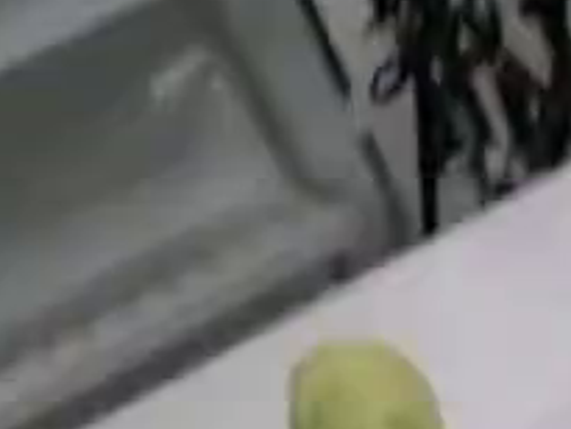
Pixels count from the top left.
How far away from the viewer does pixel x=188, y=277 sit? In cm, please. It's 119.8 cm away.
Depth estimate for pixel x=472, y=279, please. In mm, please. Maybe 566 mm.
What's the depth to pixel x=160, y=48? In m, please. Roughly 1.416 m.
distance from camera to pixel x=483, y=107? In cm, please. 123.5 cm from the camera.
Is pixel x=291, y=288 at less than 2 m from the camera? yep
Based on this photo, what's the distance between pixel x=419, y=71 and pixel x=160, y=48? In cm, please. Around 38.8 cm.
